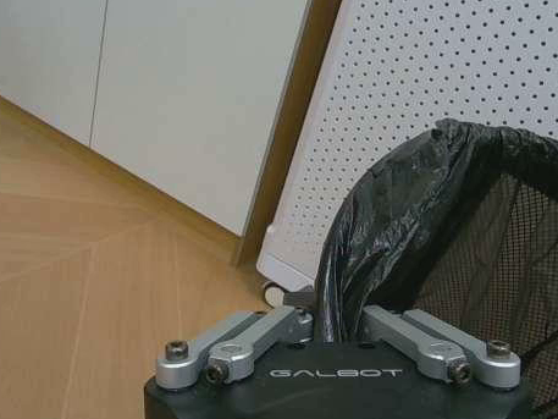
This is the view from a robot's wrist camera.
Q: Tell me how far into the scene point (164, 97) sits, measured from the camera.
A: Around 0.853 m
Q: What's the camera's distance to point (235, 263)?
A: Around 0.897 m
Q: Compare the depth of point (110, 145) and point (10, 371). Which is farther?
A: Point (110, 145)
Q: Looking at this photo, is point (297, 231) farther from the camera than point (57, 117)? Return a boolean.
A: False
Q: How far is point (297, 231) from point (164, 97)?
A: Around 0.345 m
Q: Depth reading at point (6, 292)?
A: Around 0.696 m
